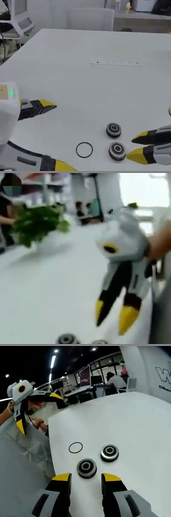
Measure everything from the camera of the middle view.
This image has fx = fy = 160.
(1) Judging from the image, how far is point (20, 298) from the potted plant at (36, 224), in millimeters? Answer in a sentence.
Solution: It's about 494 mm.
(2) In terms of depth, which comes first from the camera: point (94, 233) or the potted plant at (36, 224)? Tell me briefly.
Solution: Should be the potted plant at (36, 224).
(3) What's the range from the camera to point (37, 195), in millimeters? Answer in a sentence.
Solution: It's about 3347 mm away.
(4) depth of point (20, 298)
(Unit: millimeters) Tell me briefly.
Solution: Roughly 480 mm.
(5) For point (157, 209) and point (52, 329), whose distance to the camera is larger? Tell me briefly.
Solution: Point (157, 209).
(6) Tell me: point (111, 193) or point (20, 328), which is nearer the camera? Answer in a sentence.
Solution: That's point (20, 328).
